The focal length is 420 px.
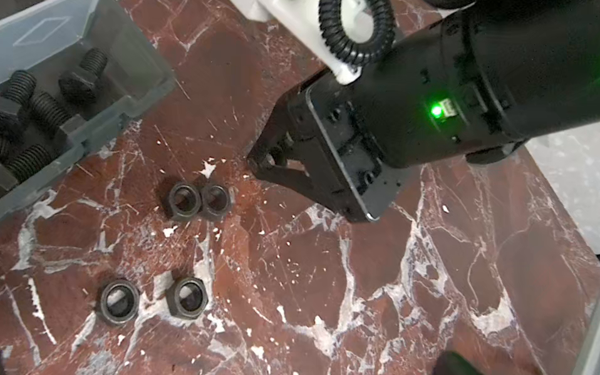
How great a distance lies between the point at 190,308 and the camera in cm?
24.5

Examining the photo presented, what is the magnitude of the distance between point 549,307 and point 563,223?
11.8 cm

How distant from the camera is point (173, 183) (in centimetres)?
26.3

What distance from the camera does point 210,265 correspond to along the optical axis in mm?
264

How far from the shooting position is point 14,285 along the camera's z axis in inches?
7.65

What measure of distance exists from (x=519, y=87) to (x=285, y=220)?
178mm

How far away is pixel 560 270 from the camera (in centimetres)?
51.0

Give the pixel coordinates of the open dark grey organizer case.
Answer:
[133, 90]

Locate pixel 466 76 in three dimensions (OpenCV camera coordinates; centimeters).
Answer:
(6.3, -4.1, 17.5)

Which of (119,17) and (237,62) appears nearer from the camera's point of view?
(119,17)

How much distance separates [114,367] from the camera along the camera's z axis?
0.705 ft

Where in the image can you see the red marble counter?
[275,283]

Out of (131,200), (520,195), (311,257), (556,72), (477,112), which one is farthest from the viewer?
(520,195)

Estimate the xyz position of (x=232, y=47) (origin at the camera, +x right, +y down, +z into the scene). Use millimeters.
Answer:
(-55, -105, 325)

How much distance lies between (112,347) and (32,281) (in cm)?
5.2

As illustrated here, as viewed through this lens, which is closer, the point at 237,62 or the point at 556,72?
the point at 556,72

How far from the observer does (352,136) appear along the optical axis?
0.207 m

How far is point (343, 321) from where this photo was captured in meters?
0.315
